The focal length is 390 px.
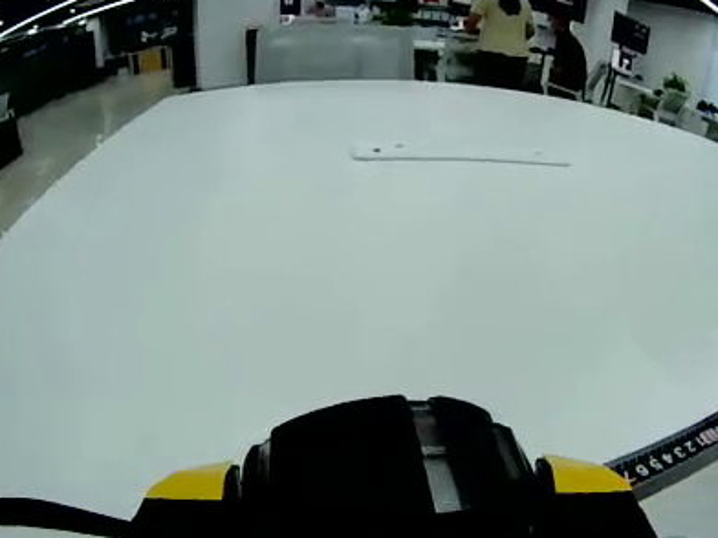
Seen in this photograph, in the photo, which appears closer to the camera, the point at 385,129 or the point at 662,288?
the point at 662,288

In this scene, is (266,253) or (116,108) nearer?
(266,253)

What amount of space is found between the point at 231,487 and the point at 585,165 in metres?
0.530

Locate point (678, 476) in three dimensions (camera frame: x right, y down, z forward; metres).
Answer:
(0.154, 0.105, 0.123)

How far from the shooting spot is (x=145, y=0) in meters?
3.956

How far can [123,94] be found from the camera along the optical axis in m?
3.934

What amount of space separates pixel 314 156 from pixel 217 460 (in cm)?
35.9

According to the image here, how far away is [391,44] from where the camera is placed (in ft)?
3.412

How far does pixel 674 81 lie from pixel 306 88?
560.0cm

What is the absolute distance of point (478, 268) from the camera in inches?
10.46

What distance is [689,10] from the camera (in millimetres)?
3424

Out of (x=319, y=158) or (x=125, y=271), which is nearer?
(x=125, y=271)

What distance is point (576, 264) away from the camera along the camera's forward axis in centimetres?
26.6

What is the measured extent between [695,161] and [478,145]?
52.2cm

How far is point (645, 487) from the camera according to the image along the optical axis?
12.3 cm

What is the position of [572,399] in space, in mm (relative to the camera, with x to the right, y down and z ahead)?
(109, 69, 172)

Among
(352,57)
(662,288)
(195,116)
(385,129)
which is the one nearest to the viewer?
(662,288)

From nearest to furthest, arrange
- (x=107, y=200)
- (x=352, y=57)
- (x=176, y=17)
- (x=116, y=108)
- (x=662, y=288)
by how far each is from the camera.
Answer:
1. (x=662, y=288)
2. (x=107, y=200)
3. (x=352, y=57)
4. (x=116, y=108)
5. (x=176, y=17)

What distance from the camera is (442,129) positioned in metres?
0.538

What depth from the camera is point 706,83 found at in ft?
11.894

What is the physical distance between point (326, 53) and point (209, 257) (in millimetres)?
1005

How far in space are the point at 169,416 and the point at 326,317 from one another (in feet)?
0.355

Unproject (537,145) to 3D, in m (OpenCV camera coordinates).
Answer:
(0.252, -0.181, 0.496)
